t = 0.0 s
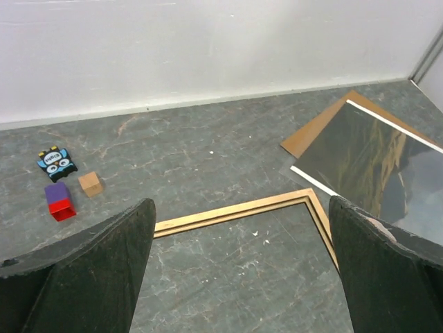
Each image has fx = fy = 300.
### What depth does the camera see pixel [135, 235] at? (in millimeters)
It's roughly 123 mm from the lens.

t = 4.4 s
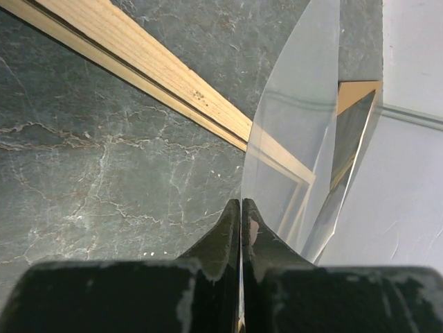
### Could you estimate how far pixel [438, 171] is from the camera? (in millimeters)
Maybe 745 mm.

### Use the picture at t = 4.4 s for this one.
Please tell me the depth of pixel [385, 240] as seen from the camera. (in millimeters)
Roughly 770 mm from the viewpoint.

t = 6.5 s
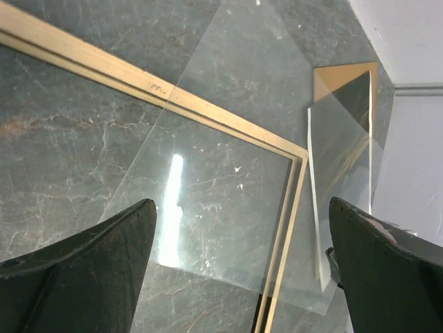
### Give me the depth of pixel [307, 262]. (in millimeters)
About 555 mm.

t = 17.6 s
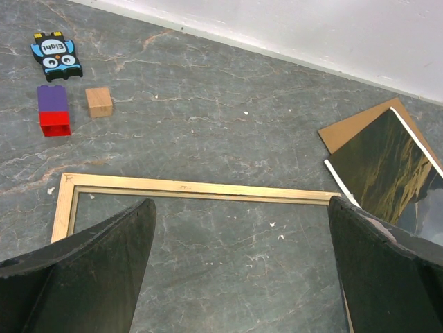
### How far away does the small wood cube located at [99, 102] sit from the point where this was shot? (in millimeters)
I'd estimate 426 mm.

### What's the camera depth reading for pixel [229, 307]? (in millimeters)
I'd estimate 407 mm.

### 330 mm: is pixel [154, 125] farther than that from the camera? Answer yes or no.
Yes

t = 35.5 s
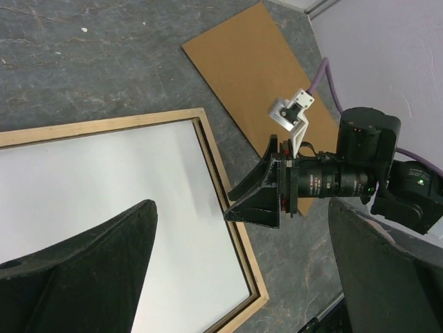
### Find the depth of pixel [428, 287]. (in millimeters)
64 mm from the camera.

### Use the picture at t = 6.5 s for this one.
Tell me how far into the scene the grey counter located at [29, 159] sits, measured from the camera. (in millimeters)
Somewhere near 217 mm.

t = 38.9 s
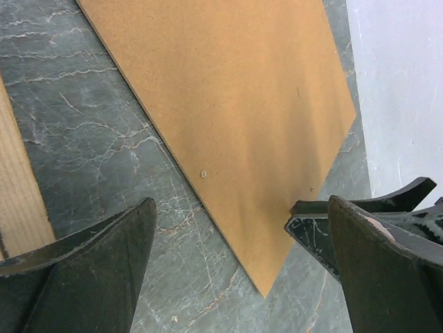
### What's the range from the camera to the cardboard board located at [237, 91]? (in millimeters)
It's about 231 mm away.

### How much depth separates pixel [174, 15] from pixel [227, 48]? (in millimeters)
Roughly 36 mm.

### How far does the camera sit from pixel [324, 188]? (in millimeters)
Roughly 337 mm from the viewpoint.

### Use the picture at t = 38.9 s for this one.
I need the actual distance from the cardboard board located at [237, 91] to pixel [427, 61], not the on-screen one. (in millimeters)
Straight line: 352 mm.

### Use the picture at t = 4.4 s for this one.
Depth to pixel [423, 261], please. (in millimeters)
Somewhere near 719 mm.

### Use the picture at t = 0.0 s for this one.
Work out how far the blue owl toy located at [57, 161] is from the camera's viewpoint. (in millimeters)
Looks like 595 mm.

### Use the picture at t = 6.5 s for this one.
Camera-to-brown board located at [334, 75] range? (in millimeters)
517 mm.

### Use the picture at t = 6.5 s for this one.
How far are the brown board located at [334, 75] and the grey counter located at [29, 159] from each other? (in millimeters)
476 mm

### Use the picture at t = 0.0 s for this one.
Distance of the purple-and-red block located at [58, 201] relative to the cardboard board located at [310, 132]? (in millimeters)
Just about 526 mm.

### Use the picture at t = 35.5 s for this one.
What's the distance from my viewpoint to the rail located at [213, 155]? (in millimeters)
492 mm from the camera.

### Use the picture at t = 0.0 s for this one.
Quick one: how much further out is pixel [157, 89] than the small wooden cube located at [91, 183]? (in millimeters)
147 mm, approximately.

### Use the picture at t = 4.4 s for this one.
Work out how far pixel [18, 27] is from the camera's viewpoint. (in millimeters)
Its depth is about 108 mm.

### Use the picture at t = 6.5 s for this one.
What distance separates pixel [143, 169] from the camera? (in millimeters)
Around 281 mm.

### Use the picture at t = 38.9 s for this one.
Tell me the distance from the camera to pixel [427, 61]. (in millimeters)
Roughly 410 mm.

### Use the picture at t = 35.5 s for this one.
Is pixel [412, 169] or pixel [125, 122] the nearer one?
Pretty sure it's pixel [412, 169].

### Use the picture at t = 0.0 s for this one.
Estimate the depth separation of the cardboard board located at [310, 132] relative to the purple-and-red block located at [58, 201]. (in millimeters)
Around 154 mm deeper.

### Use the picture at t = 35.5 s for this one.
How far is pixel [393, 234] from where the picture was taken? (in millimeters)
It's about 92 mm away.

